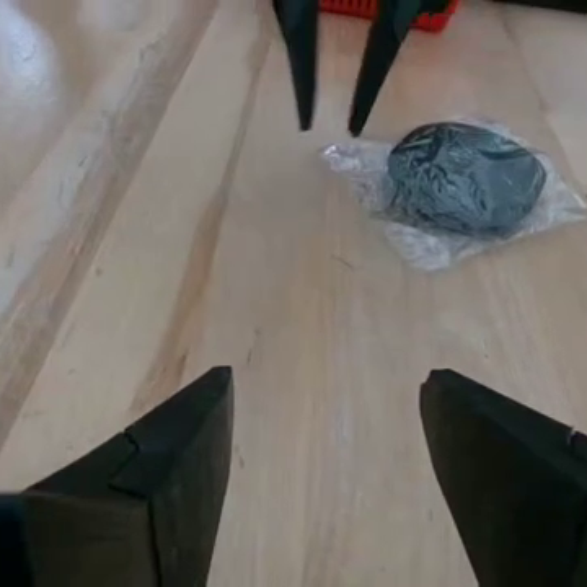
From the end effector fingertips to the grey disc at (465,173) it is 0.17 meters.
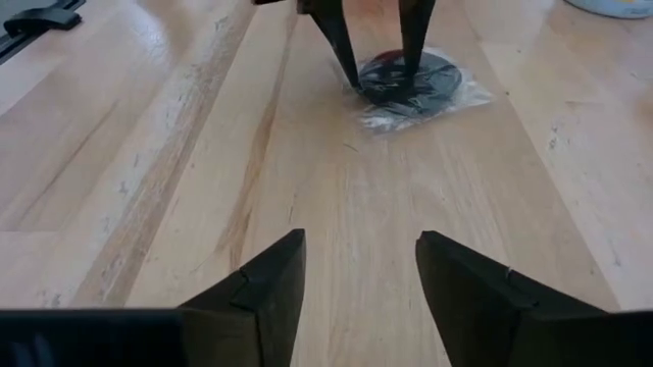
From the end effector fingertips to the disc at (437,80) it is 0.22 meters.
